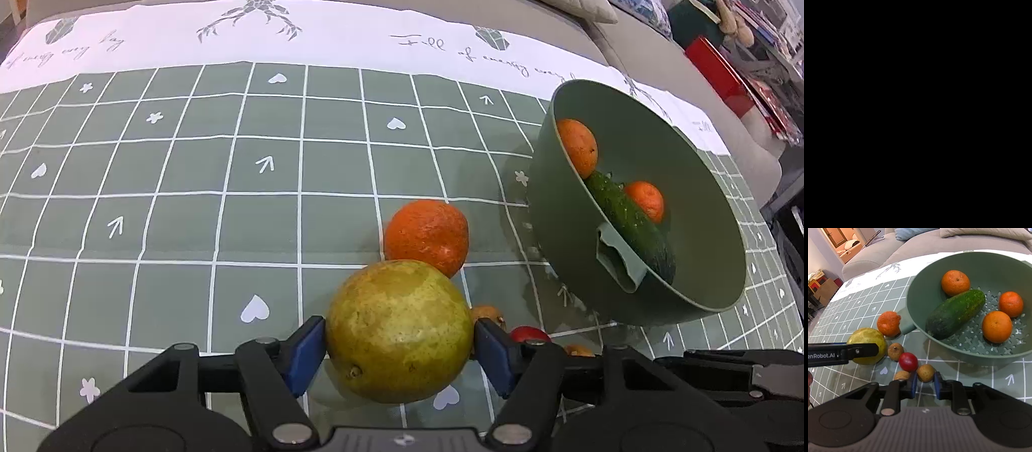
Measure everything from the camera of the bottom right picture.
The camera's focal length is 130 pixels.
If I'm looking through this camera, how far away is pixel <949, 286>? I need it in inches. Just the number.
7.3
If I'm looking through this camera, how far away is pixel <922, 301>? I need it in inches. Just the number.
6.9
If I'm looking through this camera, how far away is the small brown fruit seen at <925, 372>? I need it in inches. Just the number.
5.6
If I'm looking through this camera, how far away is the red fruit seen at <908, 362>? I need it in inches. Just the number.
6.9
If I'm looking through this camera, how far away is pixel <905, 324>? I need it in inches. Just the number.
5.0
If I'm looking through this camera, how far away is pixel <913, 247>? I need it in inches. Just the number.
20.1
